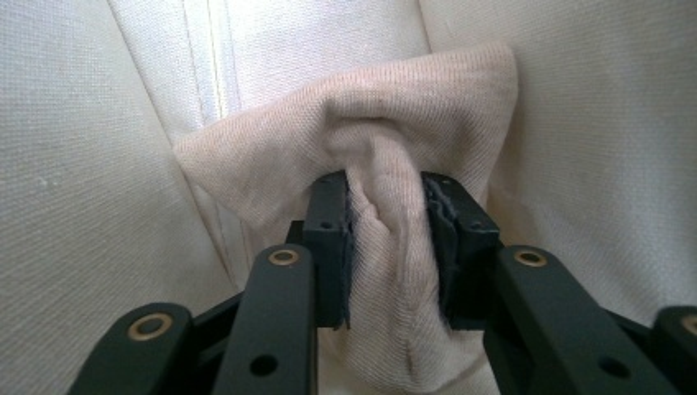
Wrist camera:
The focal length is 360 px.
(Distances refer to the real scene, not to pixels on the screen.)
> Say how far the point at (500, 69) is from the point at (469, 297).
2.4 inches.
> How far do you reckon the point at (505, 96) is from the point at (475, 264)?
1.8 inches.
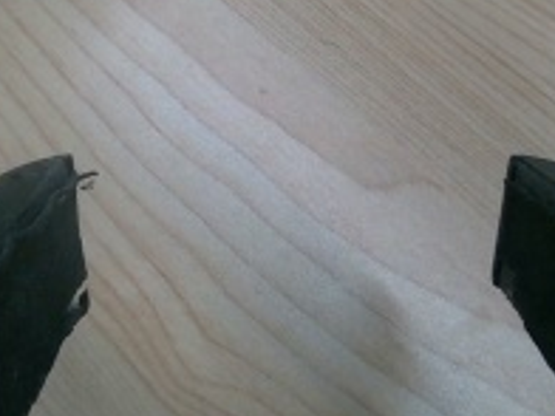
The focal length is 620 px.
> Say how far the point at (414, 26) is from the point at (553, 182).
3.9 inches.
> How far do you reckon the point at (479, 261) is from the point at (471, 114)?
1.6 inches.
